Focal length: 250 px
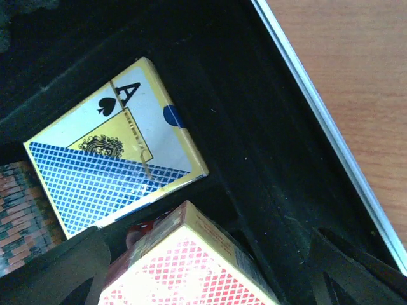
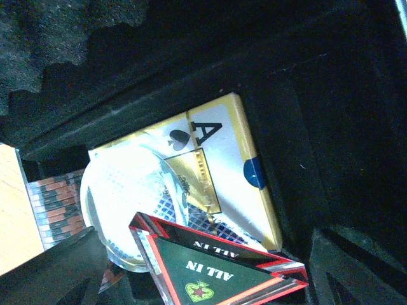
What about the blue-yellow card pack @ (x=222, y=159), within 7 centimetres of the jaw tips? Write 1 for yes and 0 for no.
1
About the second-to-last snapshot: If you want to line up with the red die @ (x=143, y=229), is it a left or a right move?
Left
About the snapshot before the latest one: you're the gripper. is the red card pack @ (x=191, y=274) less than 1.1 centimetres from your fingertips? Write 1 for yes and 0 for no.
0
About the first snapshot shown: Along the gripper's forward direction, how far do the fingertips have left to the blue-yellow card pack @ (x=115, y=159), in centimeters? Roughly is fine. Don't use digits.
Four centimetres
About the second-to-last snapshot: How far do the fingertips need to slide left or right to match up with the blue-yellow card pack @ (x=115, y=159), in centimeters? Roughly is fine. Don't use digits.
Left five centimetres
